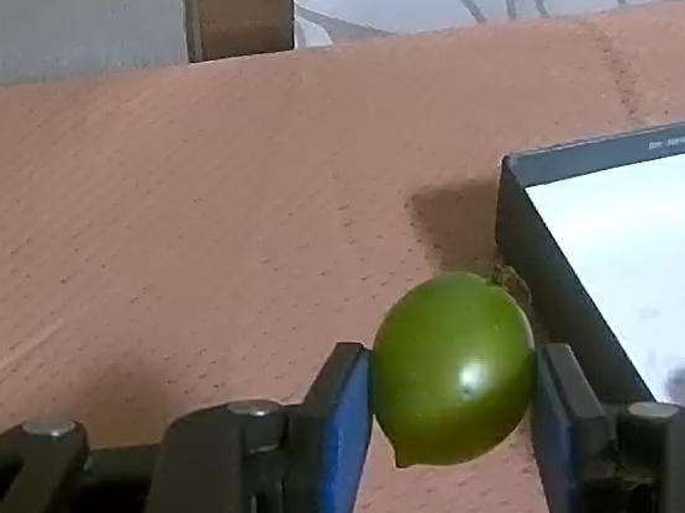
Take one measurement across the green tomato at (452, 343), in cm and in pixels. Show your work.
Real size ≈ 3.3 cm
Endpoints: (452, 271), (452, 465)
Apparent size = 465 - 271 = 194 px
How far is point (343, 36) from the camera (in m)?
0.58
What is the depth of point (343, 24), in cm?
57.4
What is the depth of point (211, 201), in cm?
35.7
